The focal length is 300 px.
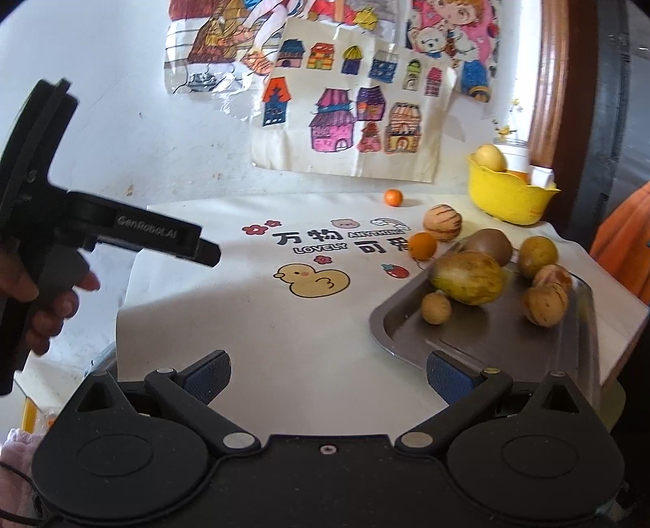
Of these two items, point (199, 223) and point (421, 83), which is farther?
point (421, 83)

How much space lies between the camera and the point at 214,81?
354 millimetres

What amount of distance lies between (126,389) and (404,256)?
0.326m

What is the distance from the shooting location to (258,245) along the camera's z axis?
337 millimetres

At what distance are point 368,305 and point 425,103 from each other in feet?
1.454

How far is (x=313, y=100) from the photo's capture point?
42.0 cm

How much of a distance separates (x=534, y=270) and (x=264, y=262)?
0.318 metres

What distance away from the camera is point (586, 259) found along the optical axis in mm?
425

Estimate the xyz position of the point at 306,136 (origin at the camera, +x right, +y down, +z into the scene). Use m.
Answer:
(-0.036, -0.233, 0.452)

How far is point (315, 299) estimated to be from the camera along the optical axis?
0.264 meters

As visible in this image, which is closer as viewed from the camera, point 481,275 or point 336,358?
point 336,358

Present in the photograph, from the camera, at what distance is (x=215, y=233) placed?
353 mm

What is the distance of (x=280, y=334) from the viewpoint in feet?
0.735

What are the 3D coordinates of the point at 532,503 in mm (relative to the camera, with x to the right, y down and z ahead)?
(35, 38, 32)

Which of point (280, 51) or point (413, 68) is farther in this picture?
point (413, 68)

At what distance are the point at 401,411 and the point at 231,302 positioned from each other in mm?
161

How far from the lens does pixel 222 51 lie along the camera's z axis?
0.330 meters
